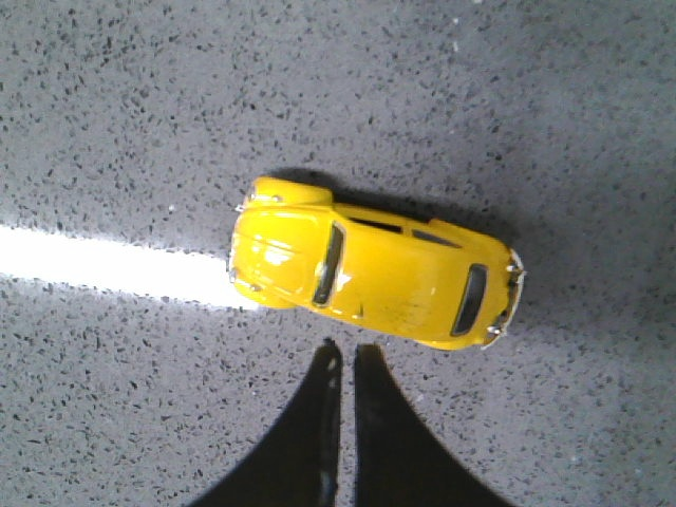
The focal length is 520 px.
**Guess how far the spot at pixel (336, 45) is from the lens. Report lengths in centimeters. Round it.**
20 cm from the camera.

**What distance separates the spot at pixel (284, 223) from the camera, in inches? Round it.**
It's about 7 in away.

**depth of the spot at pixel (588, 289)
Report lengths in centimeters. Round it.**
The spot at pixel (588, 289) sits about 21 cm away.

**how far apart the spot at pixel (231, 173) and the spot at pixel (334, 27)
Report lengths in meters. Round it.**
Just about 0.07 m.

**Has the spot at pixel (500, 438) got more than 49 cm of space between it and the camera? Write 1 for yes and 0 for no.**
0

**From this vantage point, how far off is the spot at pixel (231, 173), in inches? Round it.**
It's about 8 in away.

